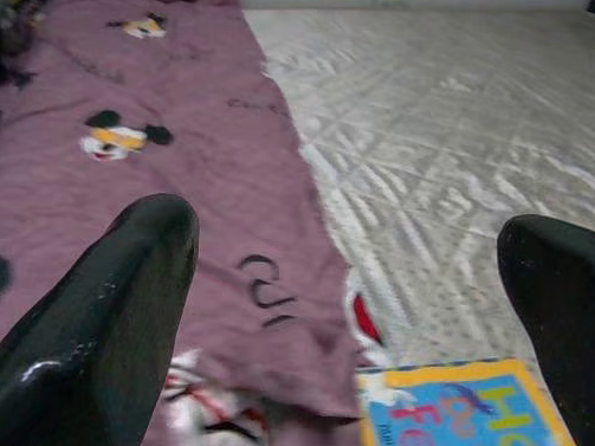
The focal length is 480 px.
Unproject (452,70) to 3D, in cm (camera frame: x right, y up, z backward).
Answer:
(34.9, 34.4, -105.4)

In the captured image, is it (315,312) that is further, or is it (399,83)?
(399,83)

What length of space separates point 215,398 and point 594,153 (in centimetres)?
78.4

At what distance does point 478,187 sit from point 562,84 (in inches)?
21.59

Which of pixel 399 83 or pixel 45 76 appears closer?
pixel 45 76

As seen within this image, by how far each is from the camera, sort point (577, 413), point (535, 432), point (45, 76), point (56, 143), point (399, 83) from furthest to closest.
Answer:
point (399, 83), point (45, 76), point (56, 143), point (535, 432), point (577, 413)

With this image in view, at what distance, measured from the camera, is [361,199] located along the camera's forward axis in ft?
2.154

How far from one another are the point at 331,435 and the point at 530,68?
42.99 inches

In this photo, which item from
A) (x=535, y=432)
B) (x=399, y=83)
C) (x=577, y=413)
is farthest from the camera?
(x=399, y=83)

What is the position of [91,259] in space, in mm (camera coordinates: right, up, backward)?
(-30, -5, -72)

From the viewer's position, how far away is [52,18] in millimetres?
1015

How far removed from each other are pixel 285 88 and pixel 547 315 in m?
0.876

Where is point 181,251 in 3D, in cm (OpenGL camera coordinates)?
(-2.2, -0.5, -9.4)

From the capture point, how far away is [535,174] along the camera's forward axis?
29.02 inches

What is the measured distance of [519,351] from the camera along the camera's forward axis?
0.478 metres

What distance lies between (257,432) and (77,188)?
41.9 cm

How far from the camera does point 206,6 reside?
1145mm

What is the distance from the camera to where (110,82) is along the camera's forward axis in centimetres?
81.4

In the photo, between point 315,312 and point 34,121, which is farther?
point 34,121

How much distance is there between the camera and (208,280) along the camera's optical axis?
1.591ft

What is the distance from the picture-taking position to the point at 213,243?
20.80 inches

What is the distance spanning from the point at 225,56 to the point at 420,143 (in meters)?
0.424

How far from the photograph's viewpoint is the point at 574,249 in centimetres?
7.8
